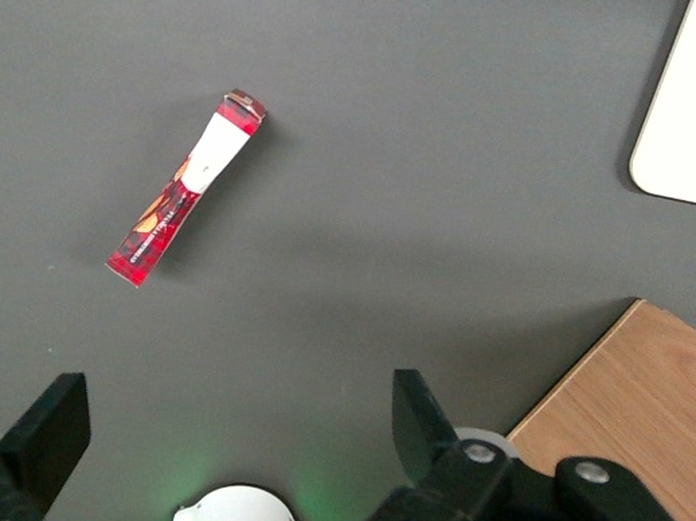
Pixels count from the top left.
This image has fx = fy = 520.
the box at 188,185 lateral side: Left.
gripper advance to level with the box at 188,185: 33 cm.
